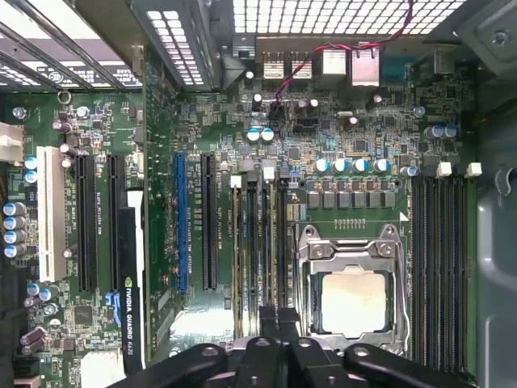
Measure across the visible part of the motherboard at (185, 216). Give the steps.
True size ≈ 31.0 cm
Endpoints: (23, 220), (474, 211)
Size in pixels = √((474 − 23)² + (220 − 211)²) = 451 px
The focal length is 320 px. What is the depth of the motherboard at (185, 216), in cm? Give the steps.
Distance = focal length × true size / size in pixels = 320 × 31.0 / 451 = 22.0 cm
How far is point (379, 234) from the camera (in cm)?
22.1
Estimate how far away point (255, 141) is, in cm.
21.2
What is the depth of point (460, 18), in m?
0.164
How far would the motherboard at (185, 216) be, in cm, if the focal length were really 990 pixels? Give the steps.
Distance = focal length × true size / size in pixels = 990 × 31.0 / 451 = 68.0 cm
